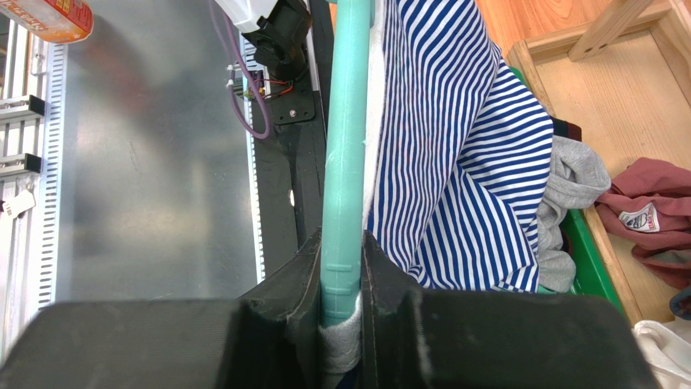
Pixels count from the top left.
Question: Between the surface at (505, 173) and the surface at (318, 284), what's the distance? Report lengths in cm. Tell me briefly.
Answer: The straight-line distance between the surface at (505, 173) and the surface at (318, 284) is 29.9 cm.

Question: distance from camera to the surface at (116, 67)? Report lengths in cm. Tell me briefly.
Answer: The distance between the lens and the surface at (116, 67) is 63.8 cm.

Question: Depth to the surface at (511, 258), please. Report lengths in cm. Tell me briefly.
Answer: The surface at (511, 258) lies at roughly 33.0 cm from the camera.

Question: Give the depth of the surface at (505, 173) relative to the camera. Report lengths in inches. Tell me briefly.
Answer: Seen from the camera, the surface at (505, 173) lies at a depth of 13.3 in.

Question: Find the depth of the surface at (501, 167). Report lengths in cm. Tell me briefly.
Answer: Looking through the camera, the surface at (501, 167) is about 33.8 cm away.

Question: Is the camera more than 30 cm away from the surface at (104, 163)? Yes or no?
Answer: Yes.

